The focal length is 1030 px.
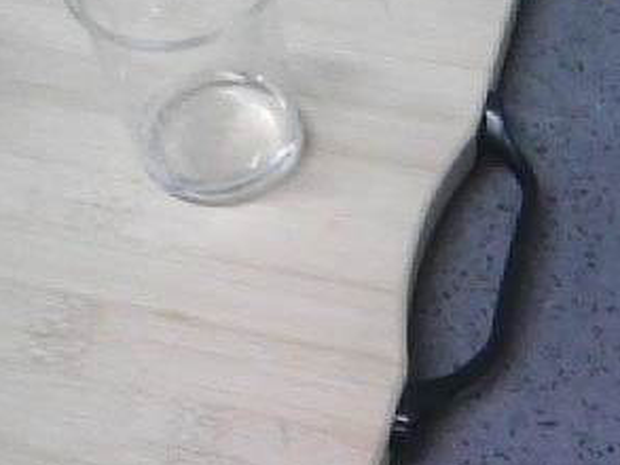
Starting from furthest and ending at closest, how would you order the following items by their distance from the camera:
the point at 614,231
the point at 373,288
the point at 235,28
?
the point at 614,231 → the point at 373,288 → the point at 235,28

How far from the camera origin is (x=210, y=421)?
23.7 cm

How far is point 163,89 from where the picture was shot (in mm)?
244

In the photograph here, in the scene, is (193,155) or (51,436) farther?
(193,155)

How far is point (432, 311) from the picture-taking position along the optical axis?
10.56 inches

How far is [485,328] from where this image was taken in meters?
0.263

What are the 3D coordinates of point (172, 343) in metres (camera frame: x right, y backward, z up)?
(-0.033, -0.250, -0.027)

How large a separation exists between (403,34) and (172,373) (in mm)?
123

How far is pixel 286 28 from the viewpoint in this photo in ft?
1.020

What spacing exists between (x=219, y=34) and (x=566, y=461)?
0.127 meters

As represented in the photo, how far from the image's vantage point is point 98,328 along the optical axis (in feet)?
0.834

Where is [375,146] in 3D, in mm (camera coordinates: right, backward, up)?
(18, -280, 23)

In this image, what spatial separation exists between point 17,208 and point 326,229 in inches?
3.17

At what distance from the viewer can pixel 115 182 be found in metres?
0.281

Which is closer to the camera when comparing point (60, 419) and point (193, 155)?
point (60, 419)

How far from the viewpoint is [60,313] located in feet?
0.845

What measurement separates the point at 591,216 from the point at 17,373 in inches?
6.05

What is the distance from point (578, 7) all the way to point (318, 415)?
0.560 ft

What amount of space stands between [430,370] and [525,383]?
2.4 cm

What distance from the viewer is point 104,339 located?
0.252 meters

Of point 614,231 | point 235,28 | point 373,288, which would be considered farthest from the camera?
point 614,231

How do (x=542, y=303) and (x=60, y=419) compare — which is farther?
(x=542, y=303)

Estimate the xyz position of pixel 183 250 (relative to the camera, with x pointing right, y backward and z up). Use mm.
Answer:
(-32, -266, -5)
